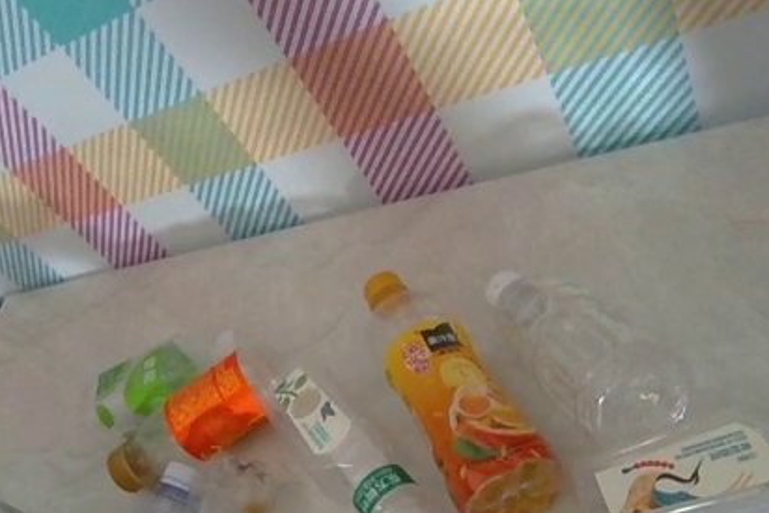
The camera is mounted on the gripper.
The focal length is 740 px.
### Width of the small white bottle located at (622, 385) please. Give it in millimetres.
59

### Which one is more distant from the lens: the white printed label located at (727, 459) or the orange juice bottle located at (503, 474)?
orange juice bottle

